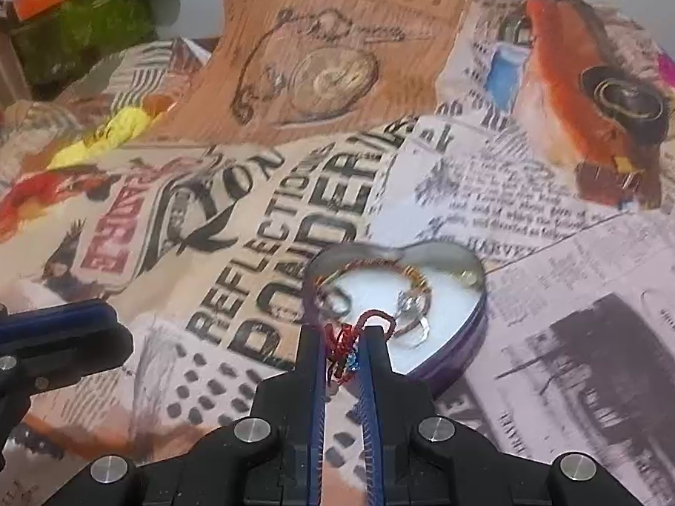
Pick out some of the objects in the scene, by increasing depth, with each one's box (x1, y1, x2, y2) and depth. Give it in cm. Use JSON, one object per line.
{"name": "heart-shaped box", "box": [303, 240, 487, 398], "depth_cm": 20.5}
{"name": "beaded bracelet", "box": [314, 258, 432, 342], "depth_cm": 23.7}
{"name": "yellow cloth", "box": [48, 107, 159, 169], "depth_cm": 67.5}

